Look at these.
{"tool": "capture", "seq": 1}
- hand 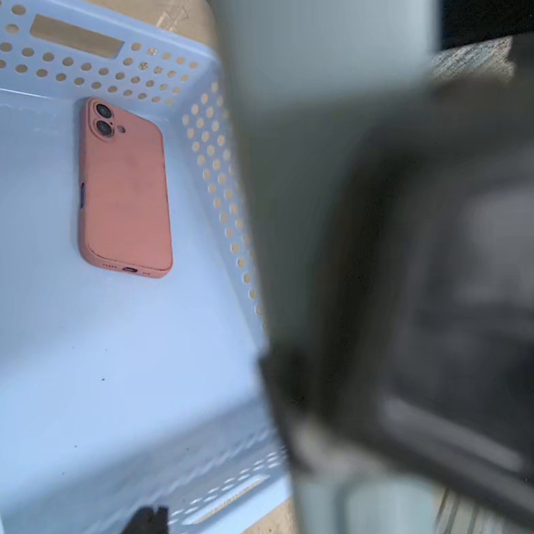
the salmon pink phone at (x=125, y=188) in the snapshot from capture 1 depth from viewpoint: 36.3 cm.
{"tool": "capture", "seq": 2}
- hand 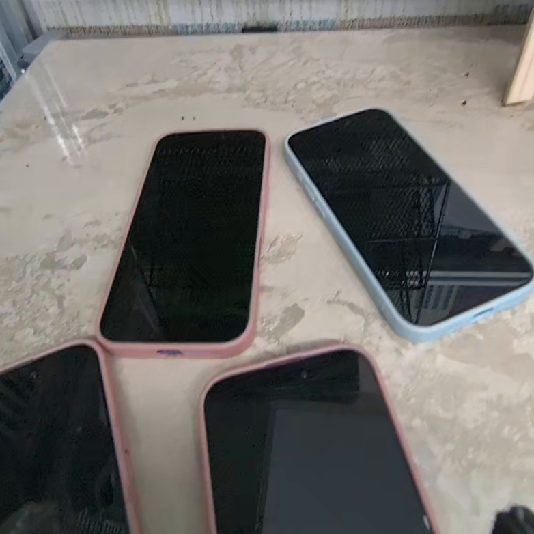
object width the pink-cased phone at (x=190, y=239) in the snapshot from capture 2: 7.1 cm.
